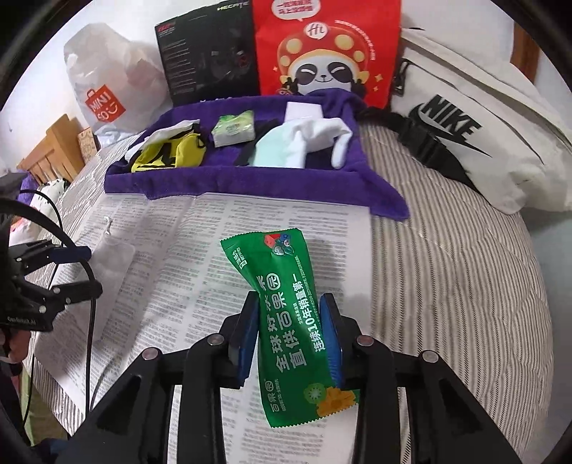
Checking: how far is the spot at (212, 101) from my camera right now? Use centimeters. It's roughly 31 centimeters from the lens.
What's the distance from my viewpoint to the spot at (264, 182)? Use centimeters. 20 centimeters.
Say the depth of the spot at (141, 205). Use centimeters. Looks like 22 centimeters.
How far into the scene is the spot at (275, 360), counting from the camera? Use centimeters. Depth: 10 centimeters.
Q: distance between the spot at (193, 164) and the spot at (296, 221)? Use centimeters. roughly 16 centimeters
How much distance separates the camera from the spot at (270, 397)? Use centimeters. 9 centimeters from the camera.
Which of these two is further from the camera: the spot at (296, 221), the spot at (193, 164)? The spot at (193, 164) is further away.
